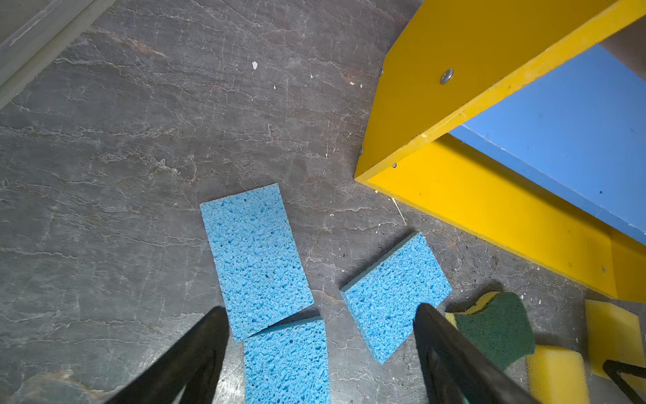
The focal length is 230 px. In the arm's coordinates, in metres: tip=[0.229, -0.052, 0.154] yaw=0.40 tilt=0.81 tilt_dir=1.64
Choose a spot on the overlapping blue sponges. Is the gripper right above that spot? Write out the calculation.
Overlapping blue sponges: at (255, 259)
Going straight down, the gripper lands at: (278, 290)
Gap right in the image ≈ -0.022 m
Gap up in the image ≈ 0.027 m
Image right, in the arm's axes = (cos(yaw), sin(yaw)) = (cos(0.40), sin(0.40)) = (0.921, 0.389)
Image up, in the arm's axes = (-sin(yaw), cos(yaw)) = (-0.389, 0.921)
Move = gap right * image right + gap up * image up = -0.022 * (0.921, 0.389) + 0.027 * (-0.389, 0.921) = (-0.031, 0.016) m
Goal = tip + move = (0.229, -0.052) + (-0.031, 0.016) = (0.198, -0.036) m
Distance to move = sqrt((-0.031)^2 + 0.016^2) = 0.035 m
Lined up (within 0.02 m)? 0.035 >= 0.02, so no
